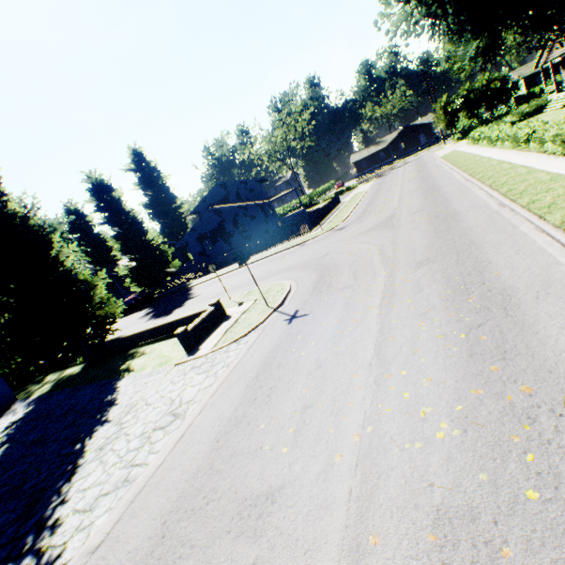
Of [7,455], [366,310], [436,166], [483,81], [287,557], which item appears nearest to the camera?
[287,557]

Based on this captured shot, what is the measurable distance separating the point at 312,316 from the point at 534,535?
732 centimetres

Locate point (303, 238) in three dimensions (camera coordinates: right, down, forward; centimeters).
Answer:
(182, -379, 2582)

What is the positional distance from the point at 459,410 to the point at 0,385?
24.6 meters

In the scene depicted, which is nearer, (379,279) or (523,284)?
(523,284)

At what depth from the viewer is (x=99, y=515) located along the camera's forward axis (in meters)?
5.83

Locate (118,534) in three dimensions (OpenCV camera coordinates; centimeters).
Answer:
(-280, 430, 523)

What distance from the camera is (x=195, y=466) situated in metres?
5.89

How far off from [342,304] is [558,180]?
9.31m

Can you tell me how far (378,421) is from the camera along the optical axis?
192 inches

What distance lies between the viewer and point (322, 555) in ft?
11.6

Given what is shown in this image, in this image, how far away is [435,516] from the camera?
337 cm

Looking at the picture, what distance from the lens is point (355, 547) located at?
136 inches

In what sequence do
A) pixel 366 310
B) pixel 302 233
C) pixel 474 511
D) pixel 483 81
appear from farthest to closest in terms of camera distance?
pixel 483 81
pixel 302 233
pixel 366 310
pixel 474 511

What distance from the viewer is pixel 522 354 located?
15.8 feet

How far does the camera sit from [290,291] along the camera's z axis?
44.9ft

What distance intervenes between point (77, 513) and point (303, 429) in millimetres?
4958

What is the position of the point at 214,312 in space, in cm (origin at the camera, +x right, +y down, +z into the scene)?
(-318, 137, 1408)

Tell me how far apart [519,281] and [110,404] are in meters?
13.2

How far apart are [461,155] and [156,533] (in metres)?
35.2

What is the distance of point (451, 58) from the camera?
5247cm

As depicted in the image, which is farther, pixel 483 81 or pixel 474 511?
pixel 483 81

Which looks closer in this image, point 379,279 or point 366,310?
point 366,310
